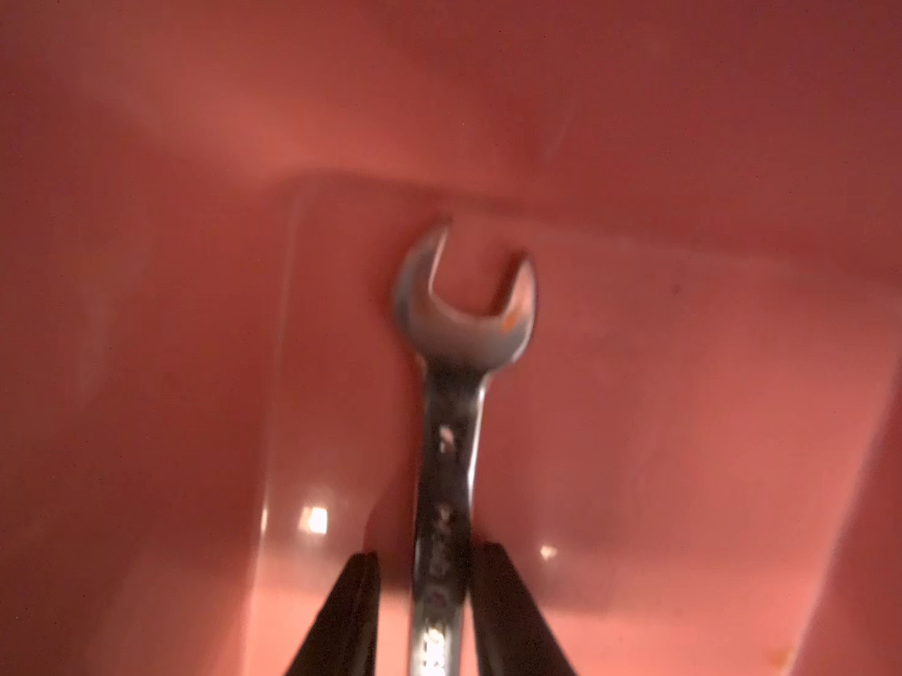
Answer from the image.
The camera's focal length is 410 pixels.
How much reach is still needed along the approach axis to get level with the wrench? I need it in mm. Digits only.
16
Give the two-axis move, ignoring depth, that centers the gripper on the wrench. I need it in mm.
right by 10, up by 51
